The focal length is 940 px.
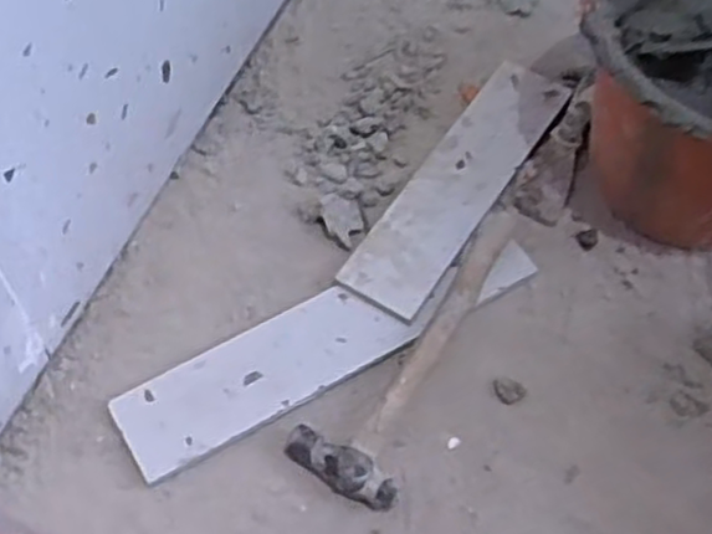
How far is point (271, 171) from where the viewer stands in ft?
2.92

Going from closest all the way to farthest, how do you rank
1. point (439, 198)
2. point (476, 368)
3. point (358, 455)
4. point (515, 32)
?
1. point (358, 455)
2. point (476, 368)
3. point (439, 198)
4. point (515, 32)

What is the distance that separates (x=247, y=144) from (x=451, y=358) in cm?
29.8

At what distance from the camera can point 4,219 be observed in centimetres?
62.0

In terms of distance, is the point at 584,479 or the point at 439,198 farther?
the point at 439,198

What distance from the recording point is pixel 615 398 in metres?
0.79

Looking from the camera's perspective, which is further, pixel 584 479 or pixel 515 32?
pixel 515 32

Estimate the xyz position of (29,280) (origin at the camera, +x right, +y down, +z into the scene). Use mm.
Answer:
(-238, 9, 680)

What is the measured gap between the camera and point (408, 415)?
0.76 meters

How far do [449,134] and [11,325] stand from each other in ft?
1.46

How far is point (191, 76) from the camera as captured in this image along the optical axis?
0.82m

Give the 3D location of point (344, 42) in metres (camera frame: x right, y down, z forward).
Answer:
(-0.012, -0.235, 0.982)

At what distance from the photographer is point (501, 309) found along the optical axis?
815mm

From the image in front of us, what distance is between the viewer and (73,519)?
2.334 feet

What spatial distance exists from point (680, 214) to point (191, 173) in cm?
44.6

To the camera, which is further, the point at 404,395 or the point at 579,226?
the point at 579,226

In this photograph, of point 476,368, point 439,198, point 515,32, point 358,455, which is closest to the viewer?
point 358,455

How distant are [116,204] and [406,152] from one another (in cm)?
28.7

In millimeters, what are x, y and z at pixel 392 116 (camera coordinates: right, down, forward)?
(36, -149, 925)

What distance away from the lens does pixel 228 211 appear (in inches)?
34.28

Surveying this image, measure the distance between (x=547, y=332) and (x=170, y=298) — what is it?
0.33 metres

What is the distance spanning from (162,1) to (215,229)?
0.22m

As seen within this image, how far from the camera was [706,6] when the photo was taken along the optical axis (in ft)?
2.69
